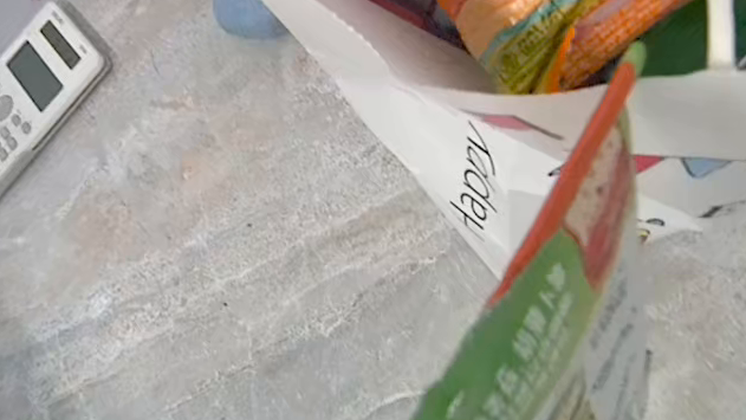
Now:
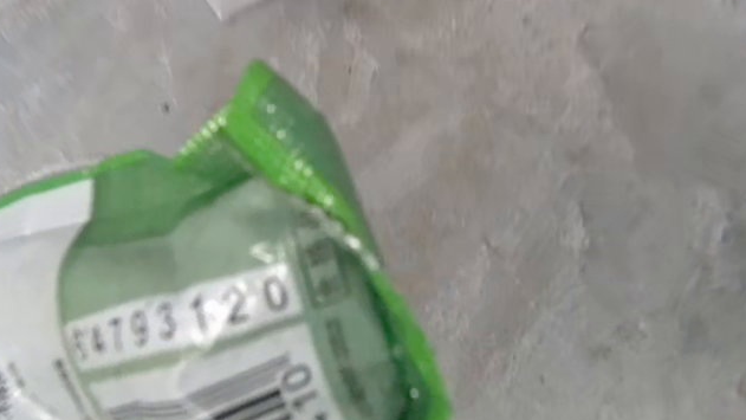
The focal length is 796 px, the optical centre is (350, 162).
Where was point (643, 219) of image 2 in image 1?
out of view
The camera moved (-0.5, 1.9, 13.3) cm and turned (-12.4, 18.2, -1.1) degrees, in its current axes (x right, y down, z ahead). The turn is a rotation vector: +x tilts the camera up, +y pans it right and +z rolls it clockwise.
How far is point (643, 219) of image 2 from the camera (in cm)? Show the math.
Same point in image 1: out of view, so can't triangulate
Depth by eye ≈ 24.6 cm
